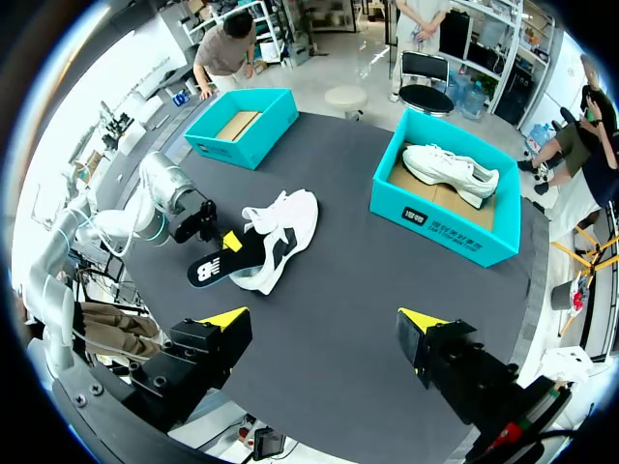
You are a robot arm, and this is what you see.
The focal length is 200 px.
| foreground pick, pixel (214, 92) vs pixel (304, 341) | pixel (304, 341) |
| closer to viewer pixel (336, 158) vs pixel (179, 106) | pixel (336, 158) |
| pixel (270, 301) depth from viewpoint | 48.1 cm |
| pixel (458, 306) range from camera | 40.3 cm |
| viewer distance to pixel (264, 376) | 41.5 cm |
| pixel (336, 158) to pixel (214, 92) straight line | 125.6 cm |
